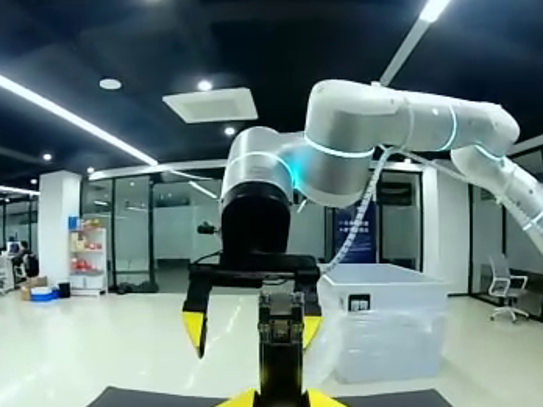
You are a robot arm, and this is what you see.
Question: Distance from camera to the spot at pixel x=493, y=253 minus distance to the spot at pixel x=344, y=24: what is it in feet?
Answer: It's 7.5 feet farther away.

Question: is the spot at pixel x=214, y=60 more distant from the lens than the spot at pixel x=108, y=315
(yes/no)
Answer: No.

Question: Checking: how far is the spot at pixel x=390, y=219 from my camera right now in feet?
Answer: Approximately 18.2 feet.

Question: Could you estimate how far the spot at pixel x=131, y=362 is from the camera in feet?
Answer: About 8.0 feet from the camera.

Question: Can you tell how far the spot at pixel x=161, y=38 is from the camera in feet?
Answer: The camera is 8.1 feet from the spot at pixel x=161, y=38.

